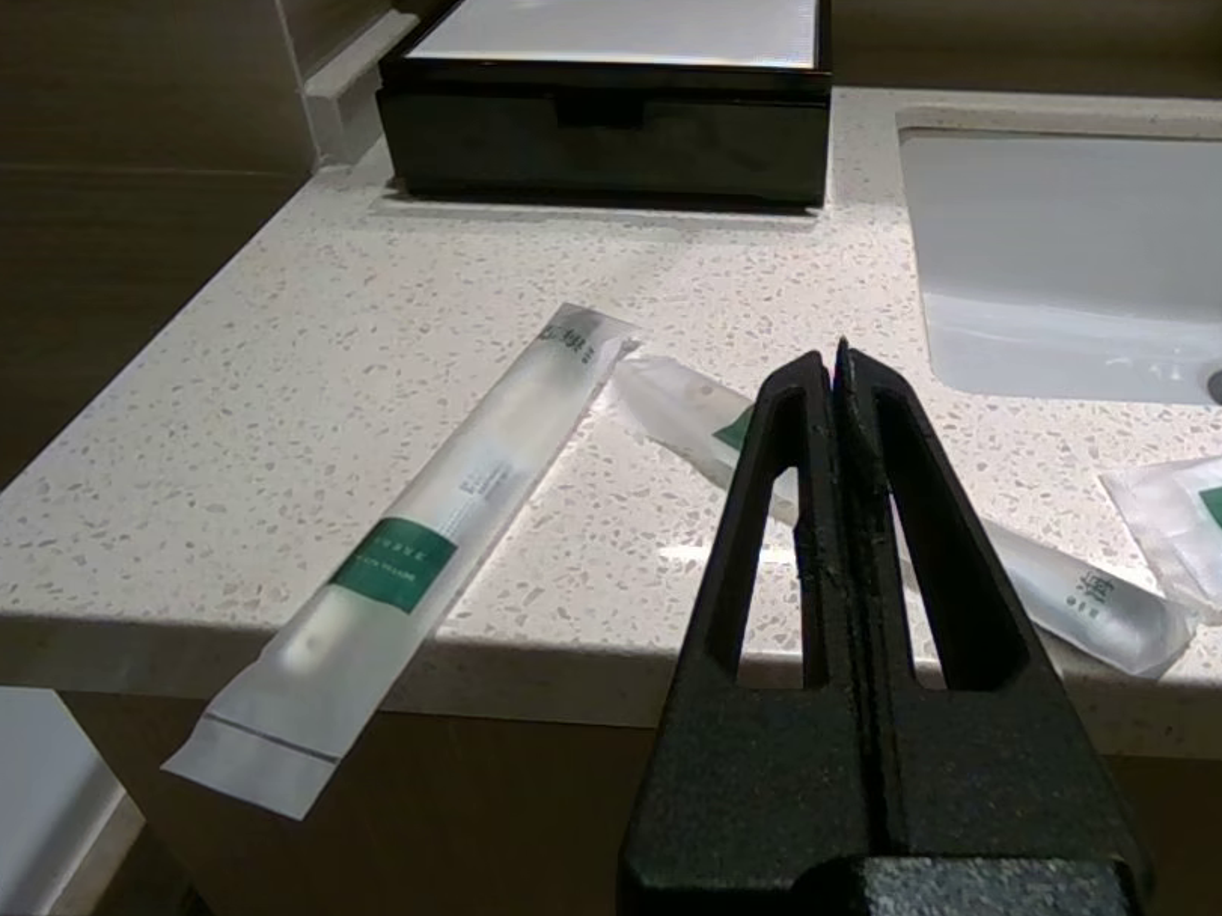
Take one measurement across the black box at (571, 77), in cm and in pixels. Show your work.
Real size ≈ 21.0 cm
Endpoints: (381, 77), (830, 77)
Apparent size = 830 - 381 = 449 px
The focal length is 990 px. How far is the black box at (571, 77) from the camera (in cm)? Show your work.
Depth = focal length · real size / apparent size = 990 · 21.0 / 449 = 46.3 cm
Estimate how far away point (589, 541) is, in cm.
30.8
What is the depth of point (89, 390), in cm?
63.2
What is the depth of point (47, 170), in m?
0.533
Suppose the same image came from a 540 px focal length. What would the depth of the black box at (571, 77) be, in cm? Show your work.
Depth = focal length · real size / apparent size = 540 · 21.0 / 449 = 25.3 cm
